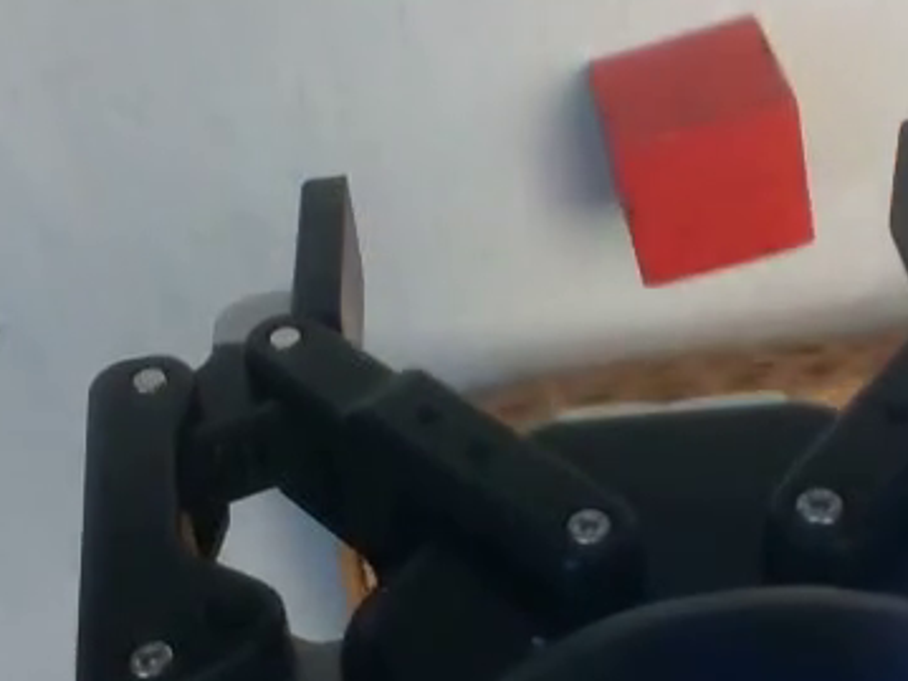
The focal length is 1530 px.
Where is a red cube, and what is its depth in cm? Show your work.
Position in the image: (699, 105)
Edges: (677, 39), (739, 261)
Size in pixels = √((739 - 677)² + (261 - 39)²) = 230 px
True size ≈ 6.6 cm
Distance from the camera = focal length · true size / size in pixels = 1530 · 6.6 / 230 = 43.9 cm
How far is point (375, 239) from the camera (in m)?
0.482
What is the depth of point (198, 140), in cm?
45.5
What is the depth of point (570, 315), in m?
0.506
